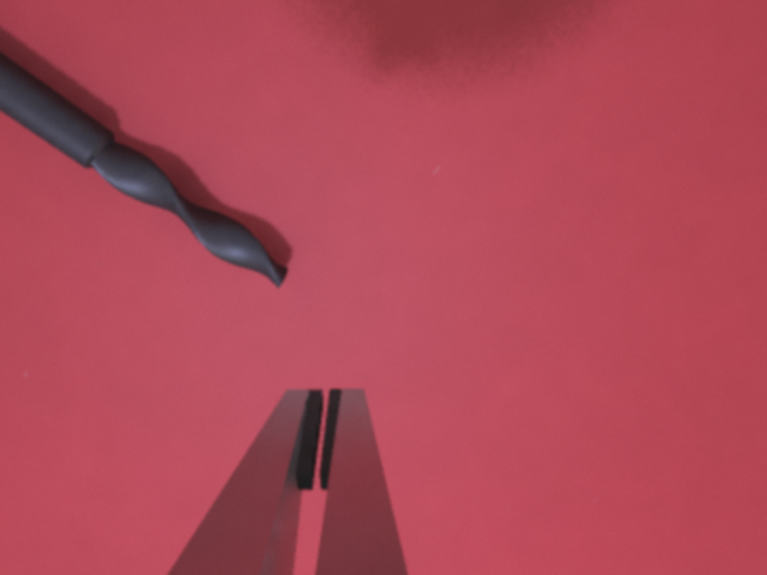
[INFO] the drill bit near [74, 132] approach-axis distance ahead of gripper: 65 millimeters
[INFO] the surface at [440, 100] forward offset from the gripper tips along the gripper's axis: 76 millimeters
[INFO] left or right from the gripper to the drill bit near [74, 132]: left
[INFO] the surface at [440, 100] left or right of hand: right
